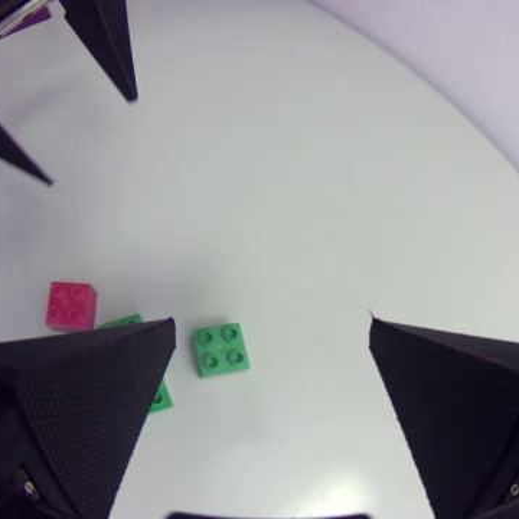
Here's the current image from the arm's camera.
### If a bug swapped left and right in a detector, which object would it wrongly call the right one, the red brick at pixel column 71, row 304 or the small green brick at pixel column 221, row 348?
the red brick

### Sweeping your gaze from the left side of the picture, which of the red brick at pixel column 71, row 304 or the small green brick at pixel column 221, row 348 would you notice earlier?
the red brick

